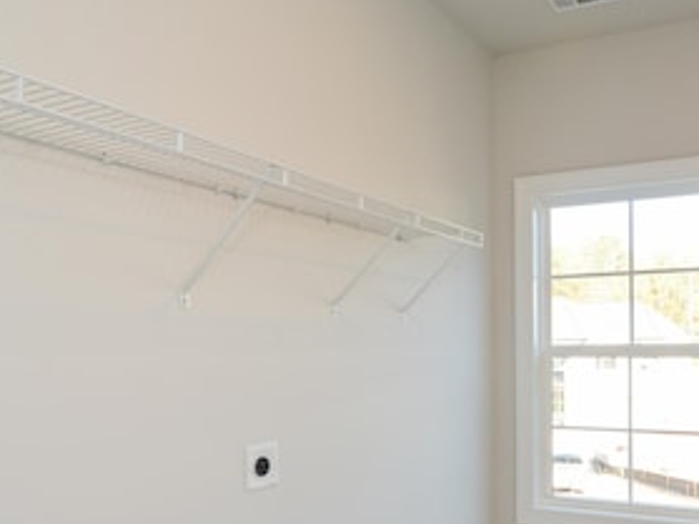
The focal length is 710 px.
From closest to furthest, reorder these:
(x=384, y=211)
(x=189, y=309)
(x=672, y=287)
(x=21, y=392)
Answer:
(x=21, y=392) < (x=189, y=309) < (x=384, y=211) < (x=672, y=287)

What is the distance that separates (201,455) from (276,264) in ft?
1.95

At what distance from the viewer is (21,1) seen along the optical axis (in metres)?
1.63

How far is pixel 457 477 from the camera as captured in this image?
3.00 m

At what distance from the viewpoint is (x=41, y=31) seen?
166 cm

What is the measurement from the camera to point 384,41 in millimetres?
2782

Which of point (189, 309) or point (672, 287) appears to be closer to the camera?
point (189, 309)

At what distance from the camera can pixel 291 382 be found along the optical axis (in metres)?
2.18

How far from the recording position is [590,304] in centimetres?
324

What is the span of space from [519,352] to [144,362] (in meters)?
2.04

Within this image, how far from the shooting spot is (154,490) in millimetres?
1743

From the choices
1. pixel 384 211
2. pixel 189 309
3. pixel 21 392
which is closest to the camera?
pixel 21 392

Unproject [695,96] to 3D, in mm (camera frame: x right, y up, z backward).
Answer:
(1503, 711, -2996)

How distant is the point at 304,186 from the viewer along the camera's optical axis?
2114 mm

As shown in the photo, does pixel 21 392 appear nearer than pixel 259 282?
Yes

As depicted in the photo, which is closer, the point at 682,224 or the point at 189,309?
the point at 189,309

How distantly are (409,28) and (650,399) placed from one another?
1.88 metres

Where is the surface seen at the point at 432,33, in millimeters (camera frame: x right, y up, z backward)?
(369, 924, -3087)

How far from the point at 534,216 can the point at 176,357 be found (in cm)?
208

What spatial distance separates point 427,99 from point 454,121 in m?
0.24

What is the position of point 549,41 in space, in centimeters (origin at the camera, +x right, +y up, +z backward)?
(95, 101, -338)

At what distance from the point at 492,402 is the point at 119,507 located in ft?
6.82

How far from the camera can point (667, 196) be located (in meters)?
3.09
